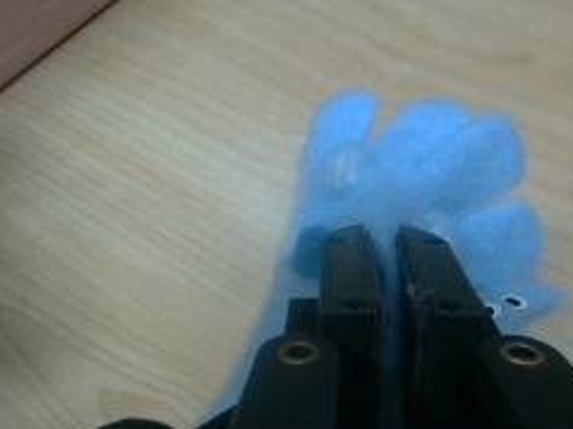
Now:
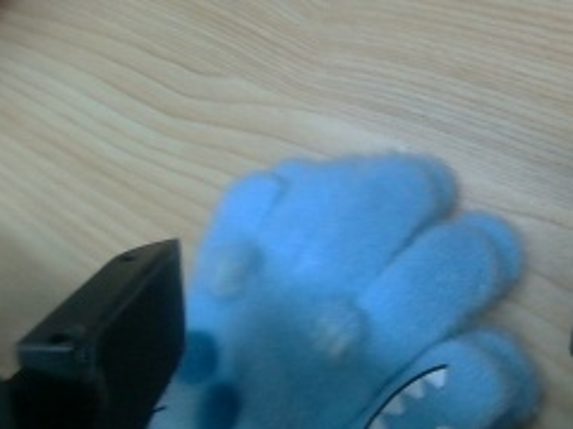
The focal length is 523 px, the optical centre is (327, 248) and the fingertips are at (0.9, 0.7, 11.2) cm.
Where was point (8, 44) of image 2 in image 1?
[80, 74]
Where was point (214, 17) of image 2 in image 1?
[285, 87]
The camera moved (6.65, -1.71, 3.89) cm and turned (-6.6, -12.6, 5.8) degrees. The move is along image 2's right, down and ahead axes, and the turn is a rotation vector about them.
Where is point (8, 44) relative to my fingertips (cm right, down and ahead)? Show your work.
In image 1: (80, 74)
Lens distortion: small
With the camera's turn undone = (80, 74) rotated by (6.6, 12.6, -5.8) degrees = (184, 41)
Disparity in x = 184 - 8 = 176 px
Pixels from centre = 184 - 327 = -143 px
Depth = (focal length * move right - pixels from centre * move ahead) / disparity = (523 * 6.65 - (-143) * 3.89) / 176 = (3477.95 - (-556.27)) / 176 = 4034.22 / 176 = 22.9 cm
Right of the camera ~ -14.1 cm
Down from the camera ~ -9.1 cm
Offset = (right, down, depth) - fingertips = (-14.1, -9.1, 22.9) - (0.9, 0.7, 11.2) = (-15.0, -9.8, 11.7) cm
If I closed now, would that point be between the fingertips? no
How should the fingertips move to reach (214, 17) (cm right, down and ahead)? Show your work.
In image 1: (285, 87)
Lens distortion: small
With the camera's turn undone = (285, 87) rotated by (6.6, 12.6, -5.8) degrees = (381, 17)
Disparity in x = 381 - 214 = 167 px
Pixels from centre = 381 - 327 = 54 px
Depth = (focal length * move right - pixels from centre * move ahead) / disparity = (523 * 6.65 - 54 * 3.89) / 167 = (3477.95 - 210.06) / 167 = 3267.89 / 167 = 19.6 cm
Right of the camera = (x - centre x) * depth / focal length = (214 - 327) * 19.6 / 523 = -4.2 cm
Down from the camera = (y - centre y) * depth / focal length = (17 - 248) * 19.6 / 523 = -8.7 cm
Offset = (right, down, depth) - fingertips = (-4.2, -8.7, 19.6) - (0.9, 0.7, 11.2) = (-5.1, -9.4, 8.4) cm
If I closed now, would that point be between the fingertips? no
